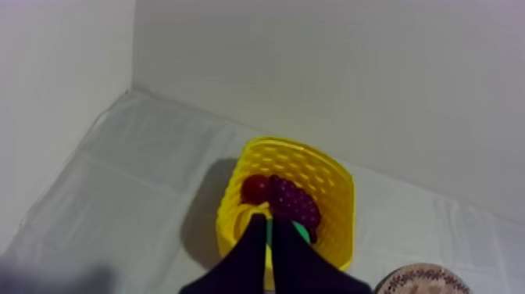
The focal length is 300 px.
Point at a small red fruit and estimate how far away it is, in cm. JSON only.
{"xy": [255, 184], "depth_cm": 52.9}
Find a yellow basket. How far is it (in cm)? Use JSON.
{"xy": [277, 156], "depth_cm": 53.8}
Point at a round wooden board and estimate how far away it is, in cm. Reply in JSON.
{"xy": [419, 277], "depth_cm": 50.0}
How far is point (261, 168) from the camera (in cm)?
54.8
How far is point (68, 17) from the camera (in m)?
0.35
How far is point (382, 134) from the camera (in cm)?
64.6
